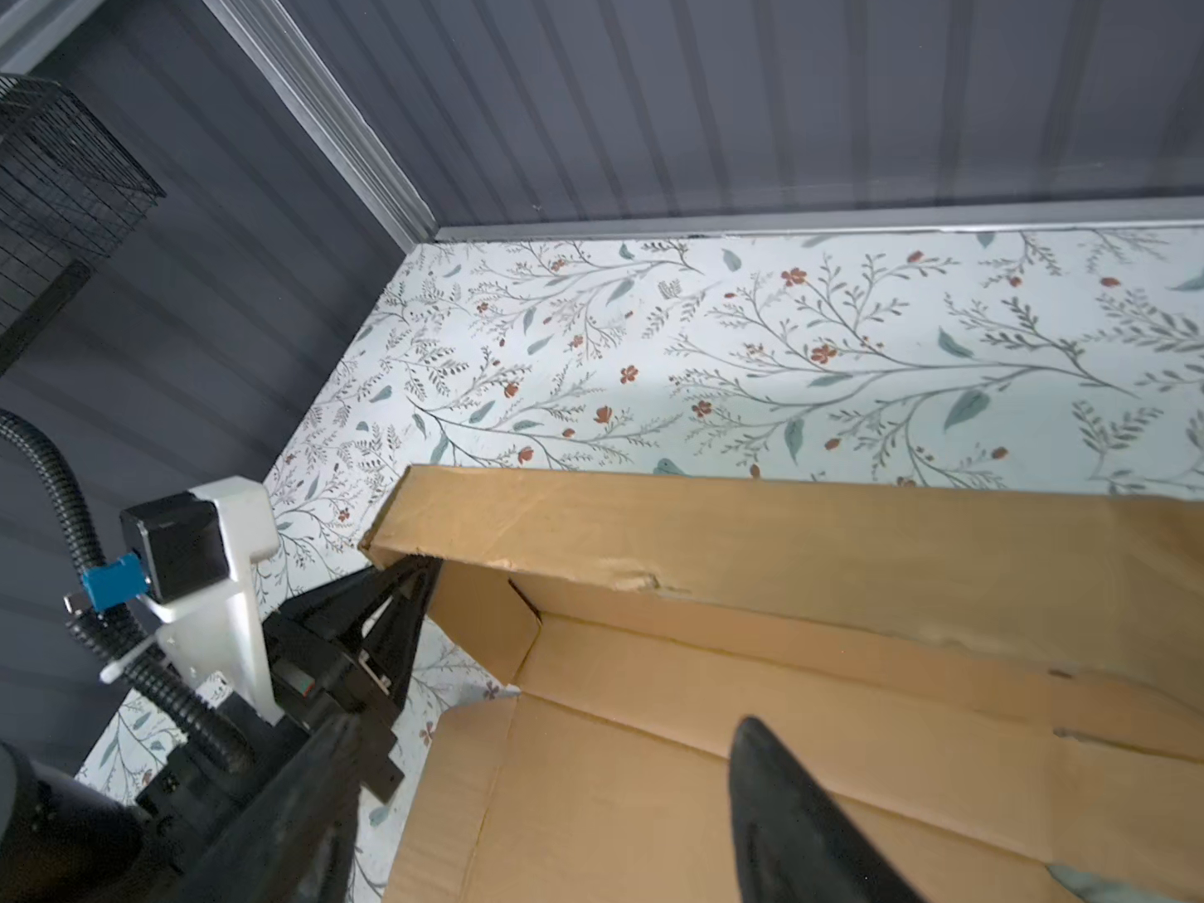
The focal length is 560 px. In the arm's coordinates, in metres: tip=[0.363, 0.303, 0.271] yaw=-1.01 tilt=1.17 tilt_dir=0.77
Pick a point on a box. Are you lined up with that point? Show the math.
Box: pixel (886, 636)
Going straight down, the gripper lands at: (764, 835)
Offset right in the image ≈ 0.065 m
Offset up in the image ≈ 0.035 m
Image right, in the arm's axes = (cos(yaw), sin(yaw)) = (cos(-1.01), sin(-1.01)) = (0.532, -0.847)
Image up, in the arm's axes = (-sin(yaw), cos(yaw)) = (0.847, 0.532)
Move = offset right × image right + offset up × image up = 0.065 × (0.532, -0.847) + 0.035 × (0.847, 0.532) = (0.064, -0.036) m
New position = tip + move = (0.363, 0.303) + (0.064, -0.036) = (0.427, 0.267) m
Length of the move = √(0.064² + (-0.036)²) = 0.073 m
Lined up (within 0.02 m)? 0.073 ≥ 0.02, so no
